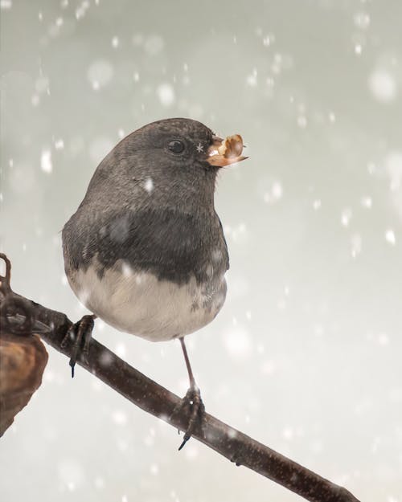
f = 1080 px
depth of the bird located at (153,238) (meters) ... 0.39
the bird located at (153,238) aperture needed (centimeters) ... 6
